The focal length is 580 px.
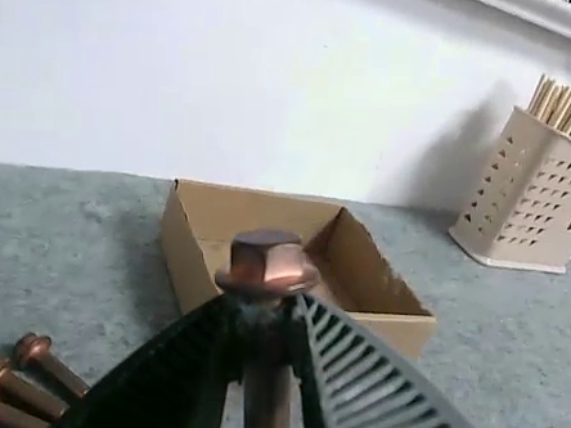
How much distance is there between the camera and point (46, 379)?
30.4 centimetres

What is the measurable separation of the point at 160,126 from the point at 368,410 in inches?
18.59

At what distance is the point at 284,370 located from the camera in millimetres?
119

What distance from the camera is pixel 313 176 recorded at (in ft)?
2.08

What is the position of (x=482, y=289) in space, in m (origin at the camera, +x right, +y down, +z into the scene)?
(0.203, 0.078, 0.596)

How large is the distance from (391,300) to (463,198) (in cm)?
37.1

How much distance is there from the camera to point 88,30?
18.16 inches

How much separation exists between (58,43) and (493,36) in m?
0.44

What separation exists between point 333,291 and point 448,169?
0.30 m

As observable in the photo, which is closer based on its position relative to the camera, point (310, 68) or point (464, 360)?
point (464, 360)

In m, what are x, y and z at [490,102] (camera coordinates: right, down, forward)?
(0.242, -0.132, 0.684)

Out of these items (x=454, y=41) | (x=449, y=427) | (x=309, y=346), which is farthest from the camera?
(x=454, y=41)

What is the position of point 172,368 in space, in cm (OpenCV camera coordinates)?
(-2.0, 2.8, 10.5)

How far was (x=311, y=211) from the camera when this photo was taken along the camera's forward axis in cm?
49.8

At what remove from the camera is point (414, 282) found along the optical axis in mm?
556

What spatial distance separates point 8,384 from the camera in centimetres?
28.3

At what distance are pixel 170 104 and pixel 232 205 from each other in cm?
12.4

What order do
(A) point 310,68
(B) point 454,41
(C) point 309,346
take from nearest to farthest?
(C) point 309,346, (A) point 310,68, (B) point 454,41

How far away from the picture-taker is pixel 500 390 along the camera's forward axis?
44.6 cm

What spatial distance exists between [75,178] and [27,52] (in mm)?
111

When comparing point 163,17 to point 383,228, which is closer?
point 163,17

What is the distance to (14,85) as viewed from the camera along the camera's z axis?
0.46 m

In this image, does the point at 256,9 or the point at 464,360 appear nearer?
the point at 464,360
